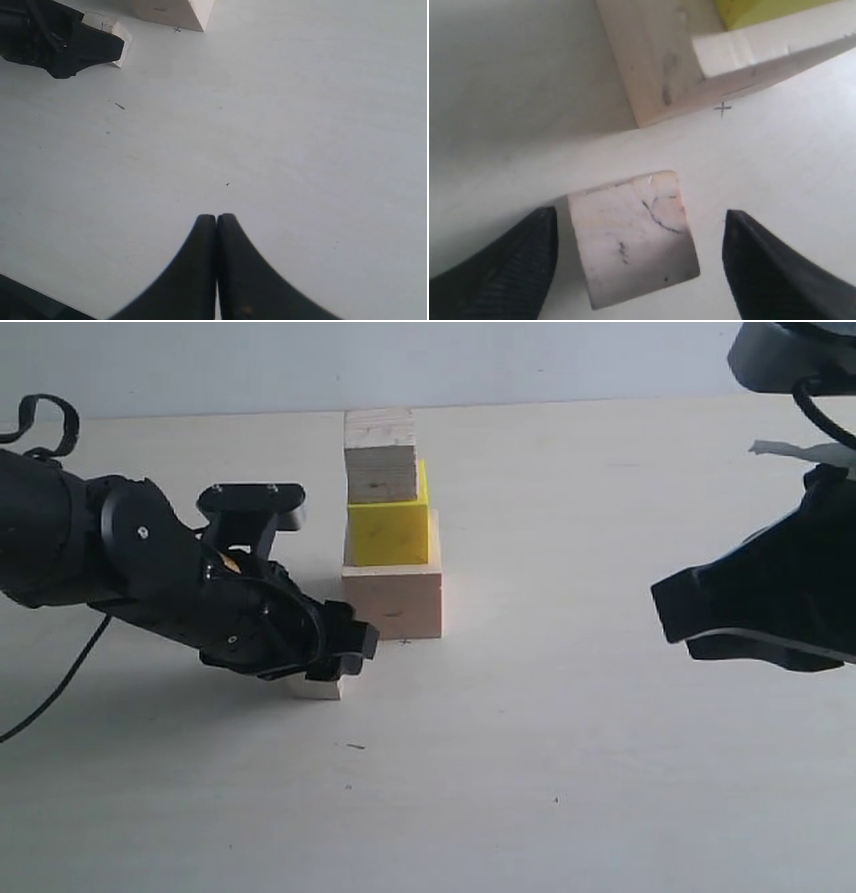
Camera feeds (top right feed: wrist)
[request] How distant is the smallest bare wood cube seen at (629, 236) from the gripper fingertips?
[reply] 0.9 cm.
